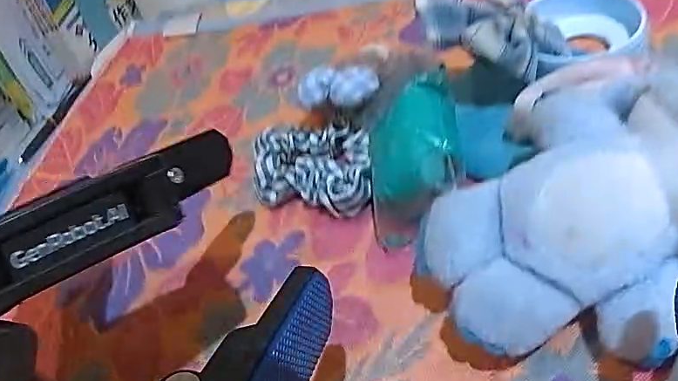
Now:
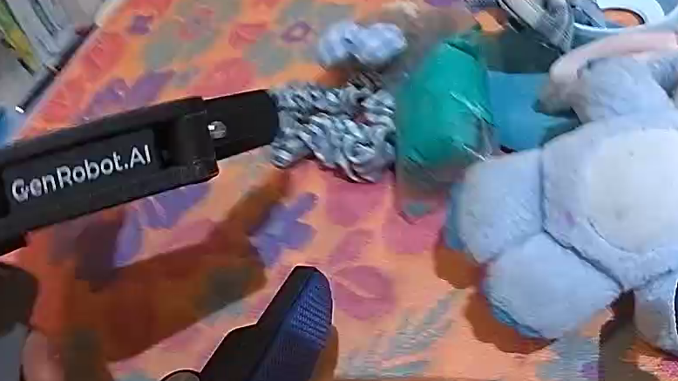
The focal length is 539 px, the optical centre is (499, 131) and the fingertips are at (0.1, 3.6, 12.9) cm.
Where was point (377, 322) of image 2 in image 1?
[361, 347]
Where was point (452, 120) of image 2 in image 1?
[420, 156]
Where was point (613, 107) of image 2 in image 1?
[566, 135]
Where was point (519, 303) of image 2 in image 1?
[485, 324]
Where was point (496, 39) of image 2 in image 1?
[467, 74]
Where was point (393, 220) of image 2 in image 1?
[374, 252]
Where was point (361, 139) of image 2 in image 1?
[341, 177]
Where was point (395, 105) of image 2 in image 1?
[370, 145]
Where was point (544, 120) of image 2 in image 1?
[511, 149]
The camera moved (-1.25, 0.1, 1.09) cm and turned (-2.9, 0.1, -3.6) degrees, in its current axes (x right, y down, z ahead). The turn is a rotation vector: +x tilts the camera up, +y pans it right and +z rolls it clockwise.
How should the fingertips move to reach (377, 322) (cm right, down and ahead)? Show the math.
Match in image 1: (361, 347)
Lens distortion: too large to triangulate
Estimated depth: about 16.2 cm
Right of the camera: about -3.9 cm
Down from the camera: about 6.1 cm
Offset = (right, down, depth) - fingertips = (-3.9, 6.1, 16.2) - (0.1, 3.6, 12.9) = (-4.0, 2.5, 3.3) cm
Between the fingers? no
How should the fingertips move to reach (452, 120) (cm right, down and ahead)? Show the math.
Match in image 1: (420, 156)
Lens distortion: small
With the camera's turn undone = (420, 156) rotated by (2.9, -0.1, 3.6) degrees = (419, 124)
Shift in x = 419 - 452 = -33 px
Pixels from centre = 419 - 499 = -80 px
Depth = (focal length * move right - pixels from centre * move ahead) / shift = (539 * (-1.25) - (-80) * 1.09) / (-33) = (-673.75 - (-87.2)) / (-33) = -586.55 / (-33) = 17.8 cm
Right of the camera = (x - centre x) * depth / focal length = (452 - 499) * 17.8 / 539 = -1.6 cm
Down from the camera = (y - centre y) * depth / focal length = (120 - 131) * 17.8 / 539 = -0.4 cm
Offset = (right, down, depth) - fingertips = (-1.6, -0.4, 17.8) - (0.1, 3.6, 12.9) = (-1.7, -4.0, 4.9) cm
Between the fingers? no
